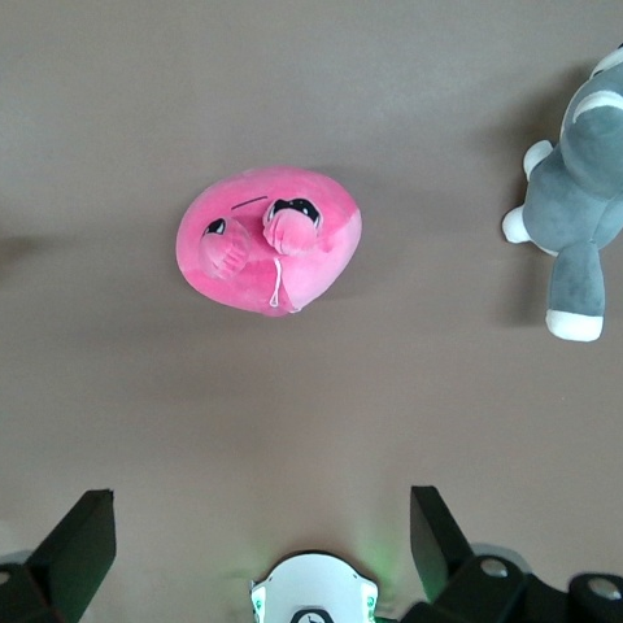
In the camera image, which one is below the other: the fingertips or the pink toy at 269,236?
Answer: the fingertips
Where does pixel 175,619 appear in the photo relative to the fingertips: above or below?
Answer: below
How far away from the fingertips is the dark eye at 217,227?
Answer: 28.4 centimeters
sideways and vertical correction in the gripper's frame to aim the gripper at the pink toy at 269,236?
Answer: left 0.9 centimeters and up 9.3 centimeters
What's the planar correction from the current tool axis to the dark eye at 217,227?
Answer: left 5.1 centimeters and up 10.0 centimeters
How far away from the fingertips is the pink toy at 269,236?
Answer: 27.1 centimeters
